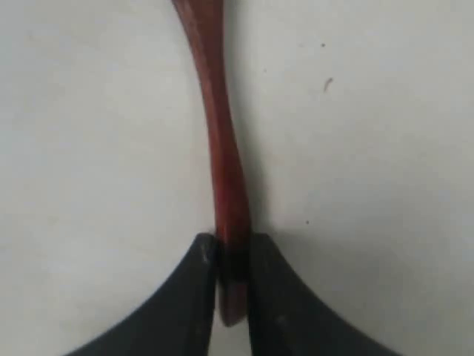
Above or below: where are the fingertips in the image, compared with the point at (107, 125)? below
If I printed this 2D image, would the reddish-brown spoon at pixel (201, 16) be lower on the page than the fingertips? no
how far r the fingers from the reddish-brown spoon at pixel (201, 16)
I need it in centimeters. 7.4 centimeters
